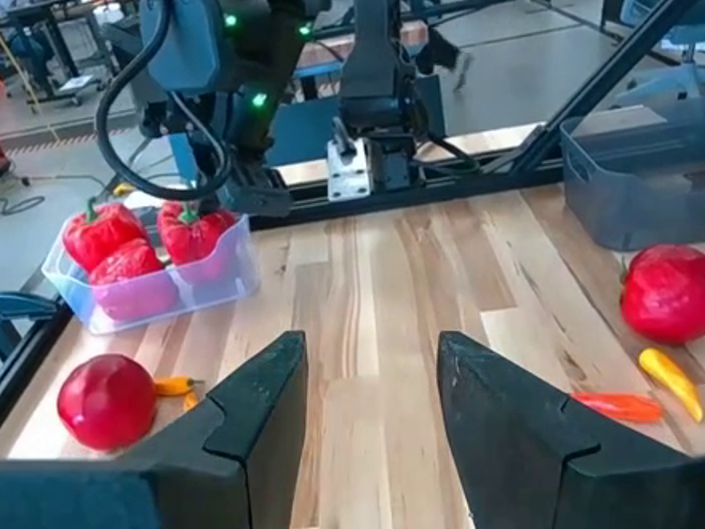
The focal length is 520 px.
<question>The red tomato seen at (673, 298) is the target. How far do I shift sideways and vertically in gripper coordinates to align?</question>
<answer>right 218 mm and down 80 mm</answer>
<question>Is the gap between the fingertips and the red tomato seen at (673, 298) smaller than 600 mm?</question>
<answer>yes</answer>
